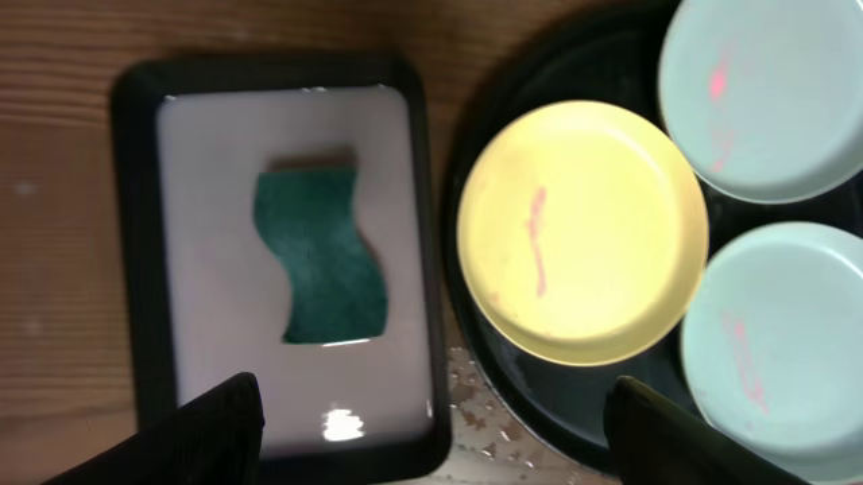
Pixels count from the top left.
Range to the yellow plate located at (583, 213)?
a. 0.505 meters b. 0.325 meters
b.
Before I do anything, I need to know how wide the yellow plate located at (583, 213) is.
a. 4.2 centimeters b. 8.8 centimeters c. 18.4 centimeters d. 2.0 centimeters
c.
